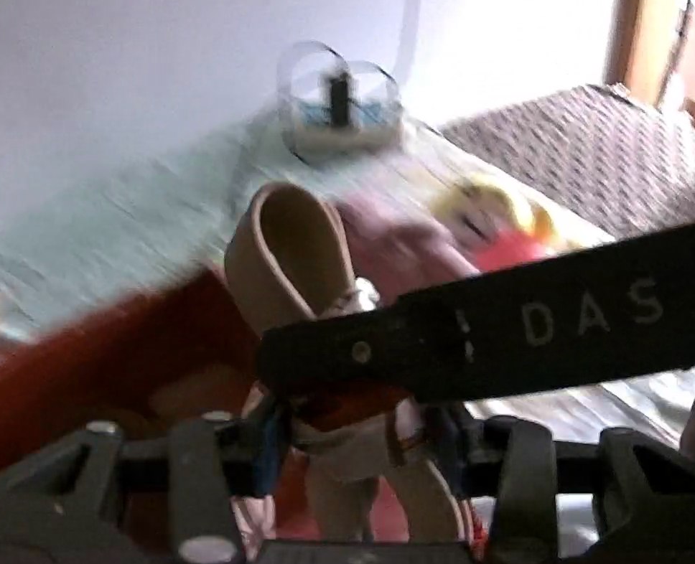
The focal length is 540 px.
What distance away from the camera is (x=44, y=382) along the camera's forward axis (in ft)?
1.007

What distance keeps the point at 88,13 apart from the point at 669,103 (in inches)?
67.70

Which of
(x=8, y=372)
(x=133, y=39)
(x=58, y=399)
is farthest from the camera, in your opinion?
(x=133, y=39)

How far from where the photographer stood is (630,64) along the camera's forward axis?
1267 mm

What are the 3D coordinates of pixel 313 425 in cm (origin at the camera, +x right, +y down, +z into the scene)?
(-0.8, 3.3, 11.9)

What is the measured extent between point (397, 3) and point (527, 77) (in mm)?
451

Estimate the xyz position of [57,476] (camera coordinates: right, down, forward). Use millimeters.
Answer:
(-51, 34, 79)

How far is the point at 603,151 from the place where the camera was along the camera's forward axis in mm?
998

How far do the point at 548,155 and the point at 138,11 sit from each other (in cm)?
78.0

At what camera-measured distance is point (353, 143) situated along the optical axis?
0.699m

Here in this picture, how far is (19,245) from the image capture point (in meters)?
0.590

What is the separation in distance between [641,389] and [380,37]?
689 mm

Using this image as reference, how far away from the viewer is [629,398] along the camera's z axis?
40.1 cm

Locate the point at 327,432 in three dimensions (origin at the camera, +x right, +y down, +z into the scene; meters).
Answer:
(-0.005, 0.034, 0.117)

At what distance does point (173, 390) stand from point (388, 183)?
39.1 centimetres

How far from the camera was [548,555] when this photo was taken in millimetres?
58

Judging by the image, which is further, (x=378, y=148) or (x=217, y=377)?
(x=378, y=148)

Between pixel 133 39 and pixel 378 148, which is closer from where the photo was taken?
pixel 133 39

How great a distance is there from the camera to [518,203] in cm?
46.3

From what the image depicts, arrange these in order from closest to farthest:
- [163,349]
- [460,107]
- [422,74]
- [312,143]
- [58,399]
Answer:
1. [58,399]
2. [163,349]
3. [312,143]
4. [422,74]
5. [460,107]

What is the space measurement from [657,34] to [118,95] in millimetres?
1443

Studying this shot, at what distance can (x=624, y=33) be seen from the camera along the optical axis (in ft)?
4.047

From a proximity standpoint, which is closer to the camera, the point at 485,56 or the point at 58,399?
the point at 58,399
